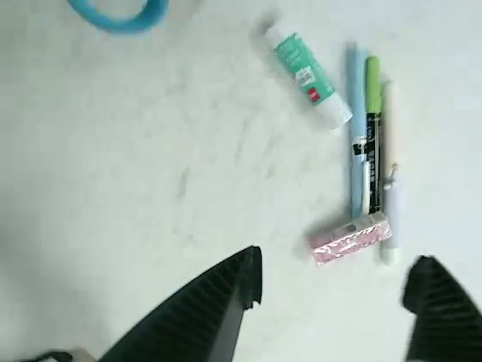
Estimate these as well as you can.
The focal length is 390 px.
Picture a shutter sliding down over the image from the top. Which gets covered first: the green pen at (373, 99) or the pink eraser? the green pen
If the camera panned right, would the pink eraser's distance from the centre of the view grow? no
